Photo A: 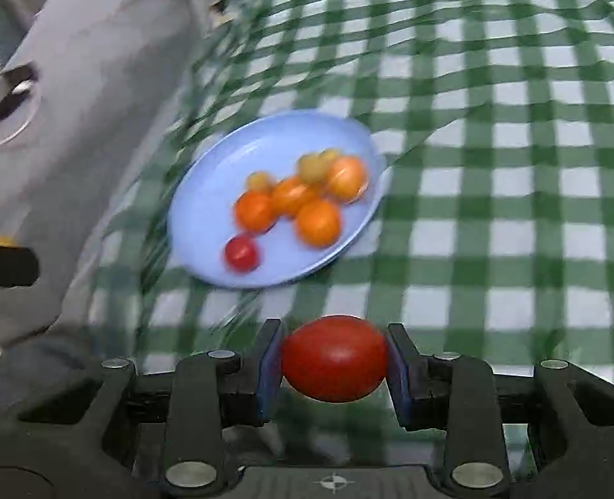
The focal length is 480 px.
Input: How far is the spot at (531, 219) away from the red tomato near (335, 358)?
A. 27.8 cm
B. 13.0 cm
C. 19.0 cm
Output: A
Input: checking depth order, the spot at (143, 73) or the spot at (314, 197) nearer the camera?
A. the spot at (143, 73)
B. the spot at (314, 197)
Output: B
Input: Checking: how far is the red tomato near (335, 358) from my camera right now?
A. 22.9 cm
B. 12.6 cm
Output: B
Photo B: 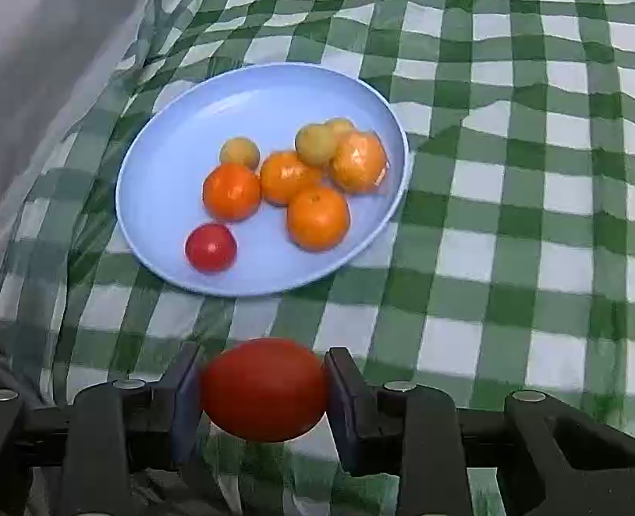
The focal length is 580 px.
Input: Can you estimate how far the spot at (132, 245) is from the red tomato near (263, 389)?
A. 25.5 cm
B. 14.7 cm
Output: A
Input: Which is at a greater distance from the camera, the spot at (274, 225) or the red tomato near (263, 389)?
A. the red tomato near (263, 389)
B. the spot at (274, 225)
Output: B
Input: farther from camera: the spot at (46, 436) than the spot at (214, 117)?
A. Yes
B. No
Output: B
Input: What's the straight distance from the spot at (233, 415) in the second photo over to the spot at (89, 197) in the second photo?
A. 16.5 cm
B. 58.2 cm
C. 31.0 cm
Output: C
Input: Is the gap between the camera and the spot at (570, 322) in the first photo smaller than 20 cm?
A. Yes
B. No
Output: B
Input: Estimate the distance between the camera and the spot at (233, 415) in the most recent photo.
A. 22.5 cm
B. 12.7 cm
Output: B
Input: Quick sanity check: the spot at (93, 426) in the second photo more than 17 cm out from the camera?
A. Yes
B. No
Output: B
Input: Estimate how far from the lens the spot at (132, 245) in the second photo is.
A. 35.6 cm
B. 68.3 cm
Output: A
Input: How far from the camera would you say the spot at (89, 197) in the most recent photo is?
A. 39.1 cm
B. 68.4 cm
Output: A
